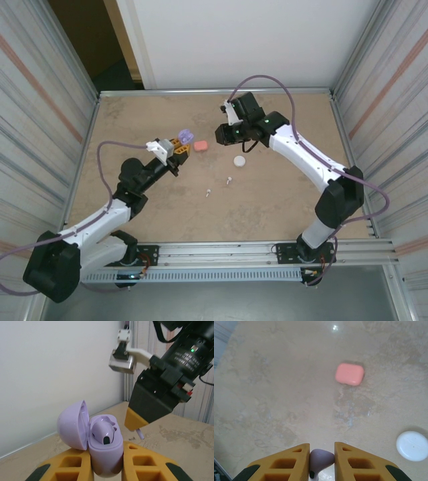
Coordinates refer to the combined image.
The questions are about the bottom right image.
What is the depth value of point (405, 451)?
about 23.9 cm
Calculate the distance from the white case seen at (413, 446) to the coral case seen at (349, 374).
about 17.5 cm
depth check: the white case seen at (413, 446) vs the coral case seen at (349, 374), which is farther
the coral case
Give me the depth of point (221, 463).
about 43.9 cm
